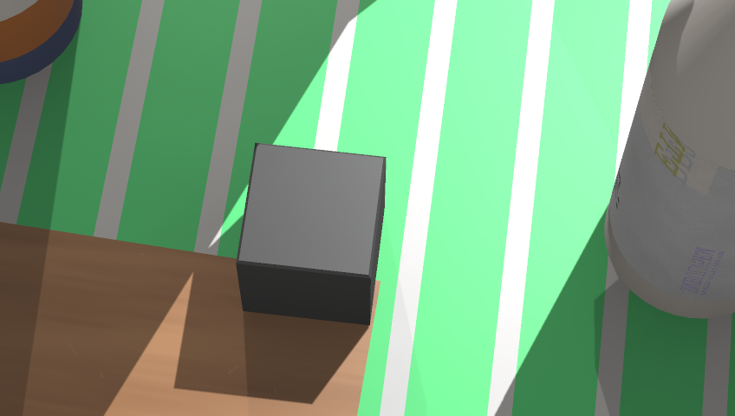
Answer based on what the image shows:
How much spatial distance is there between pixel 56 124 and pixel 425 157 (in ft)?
0.409

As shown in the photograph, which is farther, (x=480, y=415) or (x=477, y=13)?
(x=477, y=13)

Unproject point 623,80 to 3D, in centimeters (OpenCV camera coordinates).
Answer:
(8.7, -4.4, 65.1)

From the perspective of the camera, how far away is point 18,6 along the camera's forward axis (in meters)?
0.611

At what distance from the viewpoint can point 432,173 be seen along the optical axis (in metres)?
0.636

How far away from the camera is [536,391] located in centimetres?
60.5

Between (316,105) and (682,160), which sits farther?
(316,105)

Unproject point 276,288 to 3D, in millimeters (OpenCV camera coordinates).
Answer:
(-28, 25, 592)

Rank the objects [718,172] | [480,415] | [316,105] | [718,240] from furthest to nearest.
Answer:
1. [316,105]
2. [480,415]
3. [718,240]
4. [718,172]

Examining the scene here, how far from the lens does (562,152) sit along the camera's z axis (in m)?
0.640

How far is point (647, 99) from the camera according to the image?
53.5 centimetres

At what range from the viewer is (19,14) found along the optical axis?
0.615 metres

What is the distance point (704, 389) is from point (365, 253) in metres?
0.119

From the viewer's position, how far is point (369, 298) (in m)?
0.591

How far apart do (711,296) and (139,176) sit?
0.191 metres

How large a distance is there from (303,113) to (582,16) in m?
0.103

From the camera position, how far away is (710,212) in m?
0.544
